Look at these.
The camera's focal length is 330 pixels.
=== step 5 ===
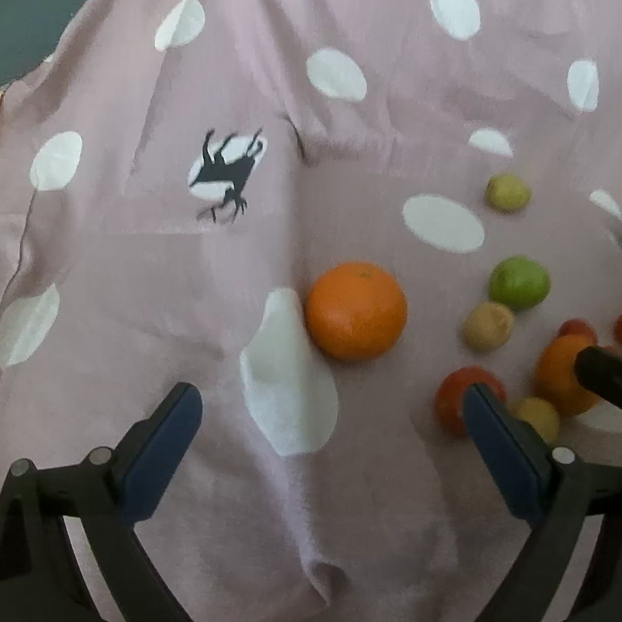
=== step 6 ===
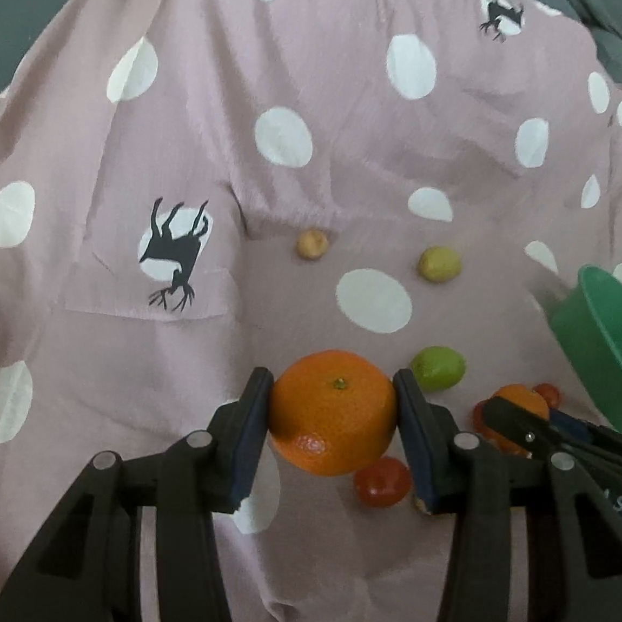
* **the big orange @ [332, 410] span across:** 4.1 cm
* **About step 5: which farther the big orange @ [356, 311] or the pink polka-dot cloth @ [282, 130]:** The pink polka-dot cloth
